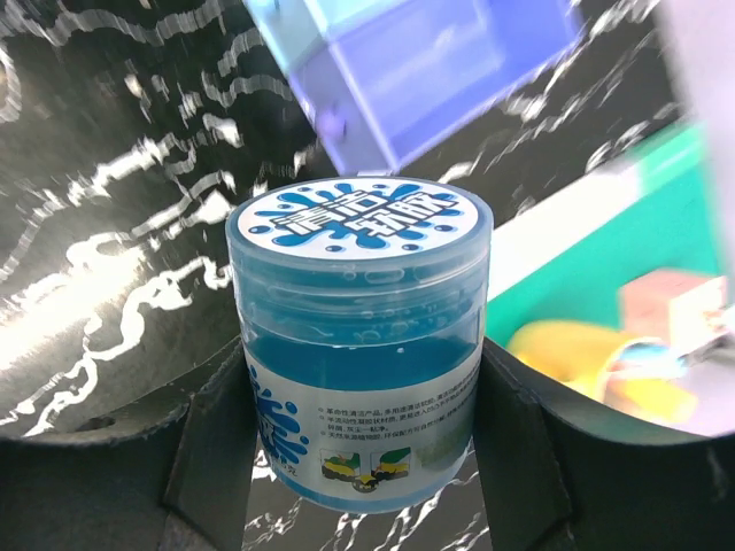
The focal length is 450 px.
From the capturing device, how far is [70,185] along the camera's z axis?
24.9 centimetres

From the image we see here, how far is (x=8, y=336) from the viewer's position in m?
0.246

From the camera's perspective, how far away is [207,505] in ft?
0.284

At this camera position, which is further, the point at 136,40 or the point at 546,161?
the point at 546,161

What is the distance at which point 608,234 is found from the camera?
0.421 m

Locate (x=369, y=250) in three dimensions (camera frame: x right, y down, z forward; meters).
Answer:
(-0.001, -0.006, 0.087)

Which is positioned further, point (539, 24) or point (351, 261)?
point (539, 24)

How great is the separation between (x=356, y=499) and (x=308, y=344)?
4.6cm

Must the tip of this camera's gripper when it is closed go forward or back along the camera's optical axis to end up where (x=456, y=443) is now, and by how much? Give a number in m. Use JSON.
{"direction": "back", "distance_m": 0.035}

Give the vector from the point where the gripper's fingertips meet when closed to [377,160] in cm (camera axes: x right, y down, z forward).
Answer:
(0.5, -8.8, 10.7)

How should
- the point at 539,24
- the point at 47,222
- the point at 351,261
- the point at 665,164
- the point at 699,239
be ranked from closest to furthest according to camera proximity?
the point at 351,261 → the point at 47,222 → the point at 539,24 → the point at 665,164 → the point at 699,239

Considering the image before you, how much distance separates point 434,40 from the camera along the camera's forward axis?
1.069 feet

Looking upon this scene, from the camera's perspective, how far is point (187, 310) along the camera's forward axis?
0.284 metres

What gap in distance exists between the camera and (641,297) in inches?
16.71

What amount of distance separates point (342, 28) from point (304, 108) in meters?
0.073

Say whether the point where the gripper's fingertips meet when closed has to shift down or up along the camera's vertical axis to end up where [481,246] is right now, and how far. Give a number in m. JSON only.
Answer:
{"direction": "up", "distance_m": 0.027}

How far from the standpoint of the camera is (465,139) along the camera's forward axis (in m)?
0.353

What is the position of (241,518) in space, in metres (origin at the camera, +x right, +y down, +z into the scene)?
(-0.032, 0.058, 0.110)

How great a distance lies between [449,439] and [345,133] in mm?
207

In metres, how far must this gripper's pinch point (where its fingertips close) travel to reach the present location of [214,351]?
0.180

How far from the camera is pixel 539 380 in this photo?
0.098 meters

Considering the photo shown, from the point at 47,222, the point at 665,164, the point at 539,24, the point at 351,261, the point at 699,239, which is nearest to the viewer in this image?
the point at 351,261

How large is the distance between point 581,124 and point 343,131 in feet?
0.829

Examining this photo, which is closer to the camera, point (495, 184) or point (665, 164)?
point (495, 184)

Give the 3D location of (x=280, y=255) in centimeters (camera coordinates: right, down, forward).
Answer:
(-1.7, -0.5, 8.6)

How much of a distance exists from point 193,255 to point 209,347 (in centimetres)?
6.1

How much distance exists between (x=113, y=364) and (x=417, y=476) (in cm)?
23.3
